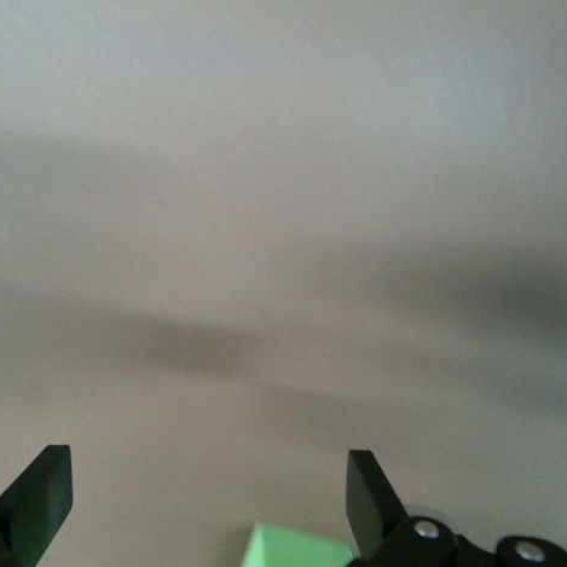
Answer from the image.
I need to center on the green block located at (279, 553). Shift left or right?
right
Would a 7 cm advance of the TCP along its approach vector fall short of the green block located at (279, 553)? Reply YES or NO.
YES
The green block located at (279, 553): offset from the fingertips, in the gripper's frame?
right 3.3 cm, down 9.6 cm, forward 9.7 cm
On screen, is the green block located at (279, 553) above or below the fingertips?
below
